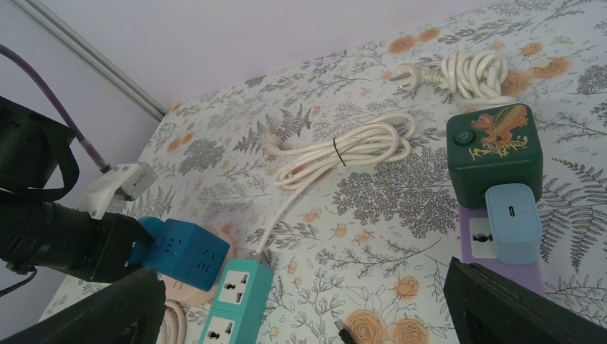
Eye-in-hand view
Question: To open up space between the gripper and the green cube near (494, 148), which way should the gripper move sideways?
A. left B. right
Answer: A. left

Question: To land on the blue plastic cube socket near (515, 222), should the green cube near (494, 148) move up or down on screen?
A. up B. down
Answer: B. down

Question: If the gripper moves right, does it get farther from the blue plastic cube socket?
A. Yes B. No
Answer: B. No

